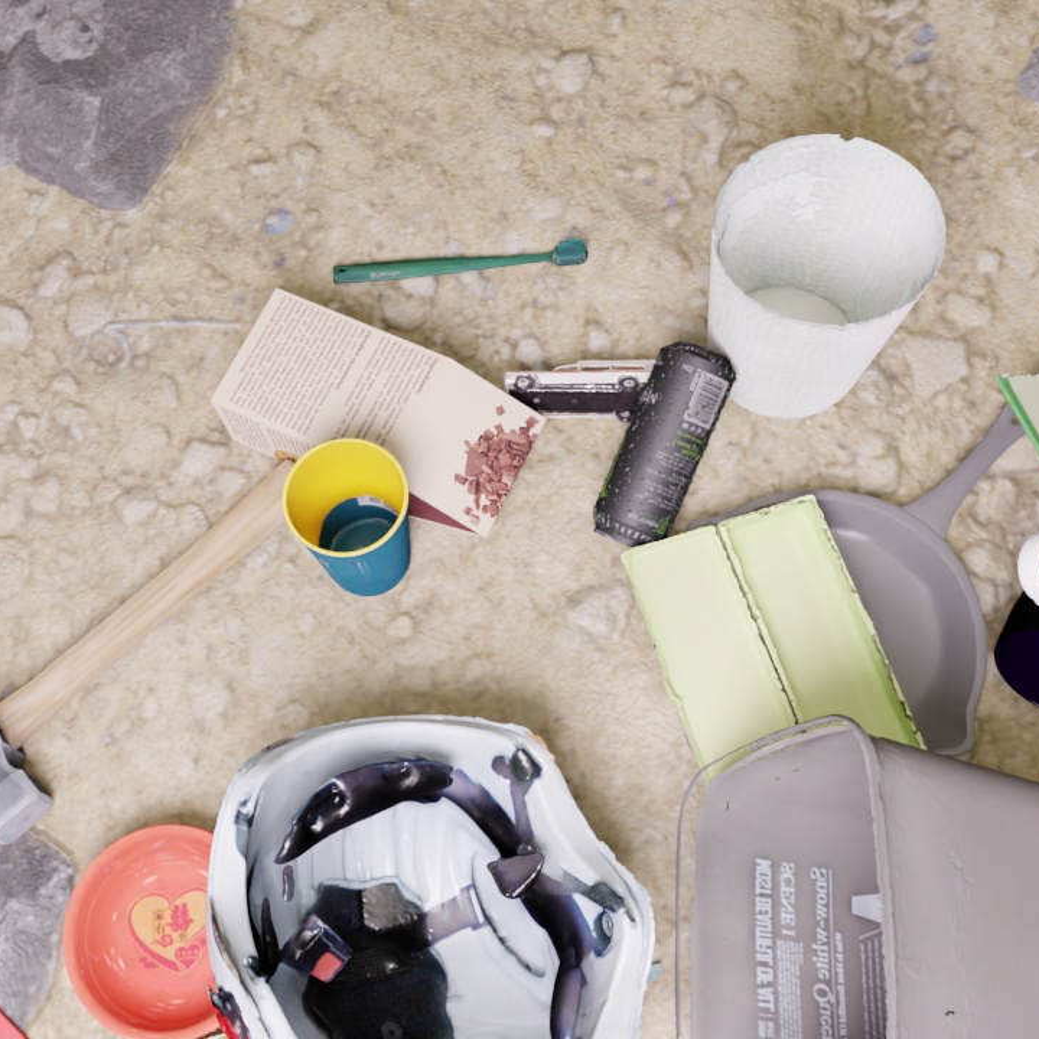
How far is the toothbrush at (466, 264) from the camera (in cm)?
98.1
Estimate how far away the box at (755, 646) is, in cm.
82.4
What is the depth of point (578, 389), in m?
0.91
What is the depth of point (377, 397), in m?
0.88
